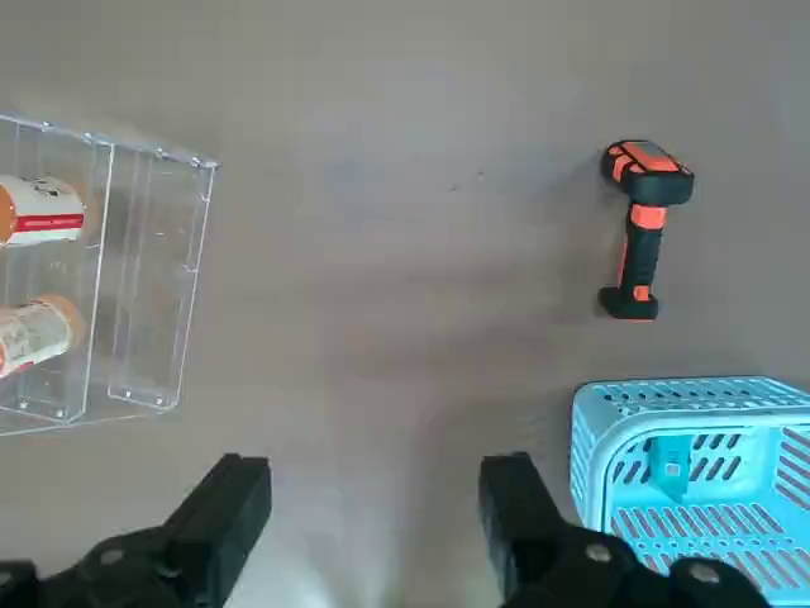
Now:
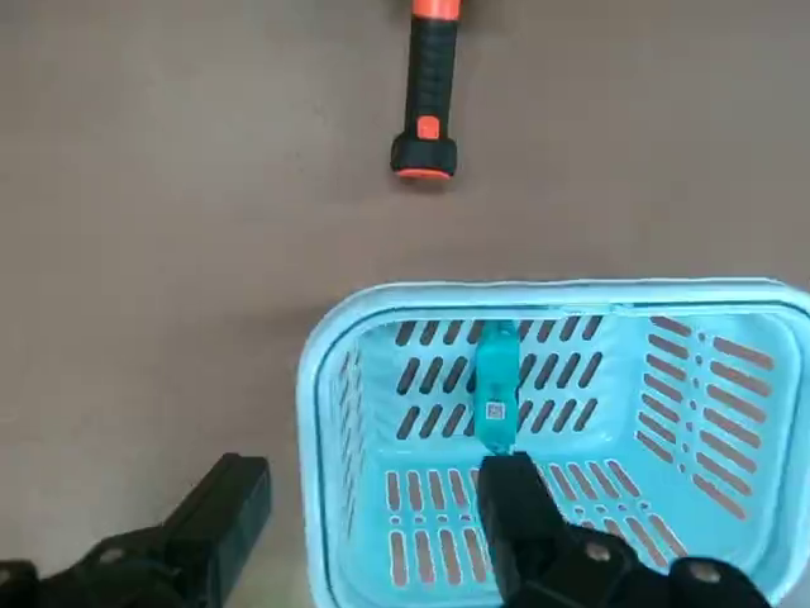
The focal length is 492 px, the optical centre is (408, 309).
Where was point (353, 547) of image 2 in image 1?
hidden
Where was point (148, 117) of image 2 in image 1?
[436, 277]
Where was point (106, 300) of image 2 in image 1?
[399, 394]
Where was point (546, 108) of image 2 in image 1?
[706, 257]
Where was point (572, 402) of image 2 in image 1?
[721, 459]
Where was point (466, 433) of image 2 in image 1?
[642, 480]
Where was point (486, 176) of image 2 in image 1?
[662, 305]
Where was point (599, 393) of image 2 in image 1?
[742, 452]
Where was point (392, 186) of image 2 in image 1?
[596, 314]
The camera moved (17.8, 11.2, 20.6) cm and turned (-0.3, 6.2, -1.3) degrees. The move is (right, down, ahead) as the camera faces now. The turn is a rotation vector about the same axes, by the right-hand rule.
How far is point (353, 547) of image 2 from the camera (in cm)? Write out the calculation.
Match in image 1: hidden, so can't triangulate
Depth by eye: about 32.9 cm
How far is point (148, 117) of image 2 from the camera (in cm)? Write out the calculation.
Match in image 1: (436, 277)
Lens distortion: small
With the camera's turn undone = (436, 277) rotated by (0.3, -6.2, 1.3) degrees = (383, 274)
Disparity in x = 383 - 148 = 235 px
Pixels from centre = 383 - 408 = -25 px
Depth = (focal length * move right - pixels from centre * move ahead) / disparity = (492 * 17.8 - (-25) * 20.6) / 235 = (8757.6 - (-515)) / 235 = 9272.6 / 235 = 39.5 cm
